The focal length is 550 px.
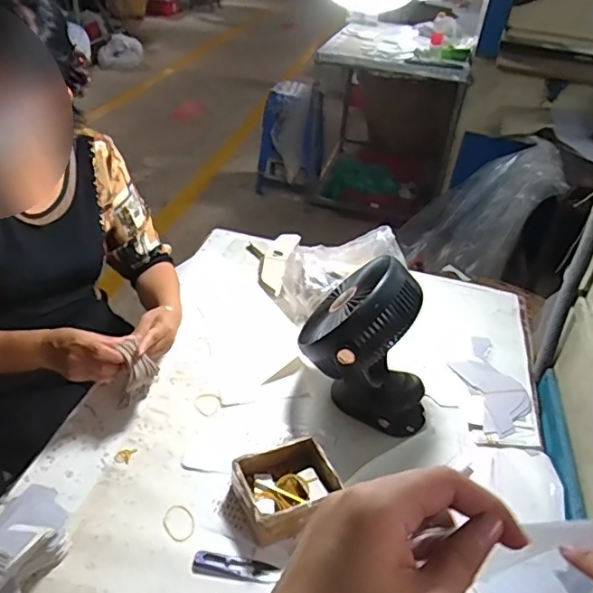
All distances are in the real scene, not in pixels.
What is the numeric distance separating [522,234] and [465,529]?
2.373 metres

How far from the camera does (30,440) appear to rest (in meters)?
0.882

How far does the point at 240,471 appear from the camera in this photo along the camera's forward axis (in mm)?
735

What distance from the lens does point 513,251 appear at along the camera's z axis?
98.56 inches

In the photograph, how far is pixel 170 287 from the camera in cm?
98.2

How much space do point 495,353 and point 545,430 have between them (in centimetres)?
18.2

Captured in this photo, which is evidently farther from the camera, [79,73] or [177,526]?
[79,73]

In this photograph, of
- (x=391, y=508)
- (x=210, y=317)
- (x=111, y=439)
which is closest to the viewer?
(x=391, y=508)

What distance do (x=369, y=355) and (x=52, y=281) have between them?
57.9 cm

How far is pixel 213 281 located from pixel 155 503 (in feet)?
1.847

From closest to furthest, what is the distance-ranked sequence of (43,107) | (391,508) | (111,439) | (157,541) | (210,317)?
(391,508) → (157,541) → (111,439) → (43,107) → (210,317)

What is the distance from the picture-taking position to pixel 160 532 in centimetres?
71.0

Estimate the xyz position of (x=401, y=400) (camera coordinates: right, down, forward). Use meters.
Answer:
(0.166, 0.165, 0.867)

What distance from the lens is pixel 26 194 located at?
904 millimetres

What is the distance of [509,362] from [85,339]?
2.508 feet

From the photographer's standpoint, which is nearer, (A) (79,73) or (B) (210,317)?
(A) (79,73)

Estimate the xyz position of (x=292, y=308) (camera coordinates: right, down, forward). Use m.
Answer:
(-0.007, 0.022, 1.008)

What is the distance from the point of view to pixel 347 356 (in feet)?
2.442

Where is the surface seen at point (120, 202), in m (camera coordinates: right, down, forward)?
(-0.328, -0.176, 1.025)

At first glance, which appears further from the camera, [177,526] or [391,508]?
[177,526]

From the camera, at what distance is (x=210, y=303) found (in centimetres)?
118.0

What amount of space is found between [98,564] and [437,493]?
0.574 metres

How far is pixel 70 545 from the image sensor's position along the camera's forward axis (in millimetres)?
680
